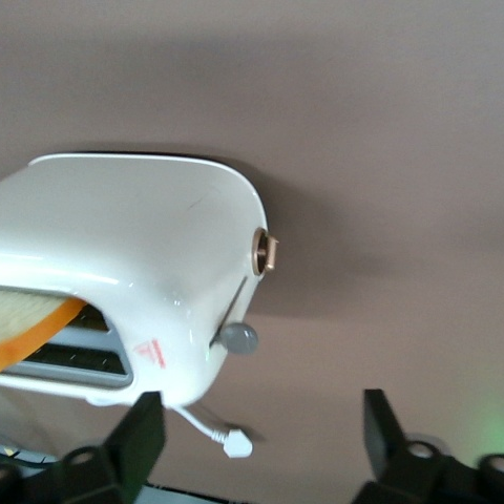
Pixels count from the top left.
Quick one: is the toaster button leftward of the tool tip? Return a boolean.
True

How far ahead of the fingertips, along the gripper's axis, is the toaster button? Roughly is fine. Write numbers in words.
Nine centimetres.

